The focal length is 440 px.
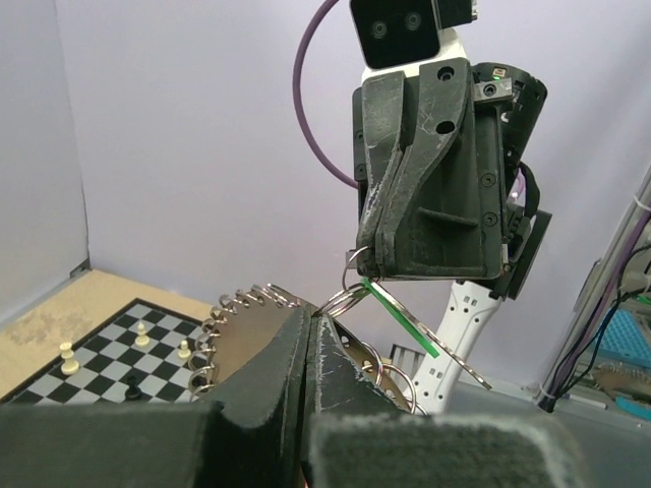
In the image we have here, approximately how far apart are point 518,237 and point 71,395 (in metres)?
0.69

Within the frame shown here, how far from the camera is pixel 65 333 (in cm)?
81.6

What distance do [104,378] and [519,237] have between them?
2.222 ft

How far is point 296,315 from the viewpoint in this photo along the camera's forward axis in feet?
0.45

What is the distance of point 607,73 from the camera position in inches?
23.27

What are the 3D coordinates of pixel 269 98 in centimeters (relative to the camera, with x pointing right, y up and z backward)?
(-9.8, 25.3, -76.2)

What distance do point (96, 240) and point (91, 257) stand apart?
5.6 centimetres

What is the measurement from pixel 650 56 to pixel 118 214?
99.1 cm

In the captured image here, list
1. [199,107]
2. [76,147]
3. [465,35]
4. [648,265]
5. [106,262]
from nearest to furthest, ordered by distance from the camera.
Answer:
[465,35] < [648,265] < [199,107] < [76,147] < [106,262]

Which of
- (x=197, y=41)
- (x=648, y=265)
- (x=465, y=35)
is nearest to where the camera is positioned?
(x=465, y=35)

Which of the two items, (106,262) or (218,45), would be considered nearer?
(218,45)

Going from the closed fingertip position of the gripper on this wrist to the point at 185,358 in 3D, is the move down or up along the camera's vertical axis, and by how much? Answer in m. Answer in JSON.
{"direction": "down", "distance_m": 0.176}

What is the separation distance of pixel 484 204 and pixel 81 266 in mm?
1048

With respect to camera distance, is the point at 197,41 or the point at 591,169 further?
the point at 197,41

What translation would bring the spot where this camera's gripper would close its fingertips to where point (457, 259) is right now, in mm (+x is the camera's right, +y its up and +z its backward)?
(62, 19, -41)

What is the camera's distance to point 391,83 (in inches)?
8.21

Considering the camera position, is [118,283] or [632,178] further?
[118,283]

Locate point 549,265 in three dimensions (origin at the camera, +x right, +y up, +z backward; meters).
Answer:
(0.381, -0.037, -0.730)

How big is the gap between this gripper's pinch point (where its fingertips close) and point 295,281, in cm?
75.9

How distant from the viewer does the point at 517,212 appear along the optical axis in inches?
13.05

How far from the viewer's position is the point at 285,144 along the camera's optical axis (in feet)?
2.58

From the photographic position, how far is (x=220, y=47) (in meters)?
0.75

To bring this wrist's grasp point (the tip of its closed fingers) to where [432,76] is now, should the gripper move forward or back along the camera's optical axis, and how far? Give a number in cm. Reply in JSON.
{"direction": "forward", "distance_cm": 5.0}

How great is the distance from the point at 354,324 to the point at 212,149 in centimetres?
44.8

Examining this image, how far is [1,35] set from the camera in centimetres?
71.6

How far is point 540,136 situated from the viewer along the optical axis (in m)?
0.65

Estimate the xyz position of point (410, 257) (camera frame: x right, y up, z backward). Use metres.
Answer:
(0.028, -0.005, -0.145)
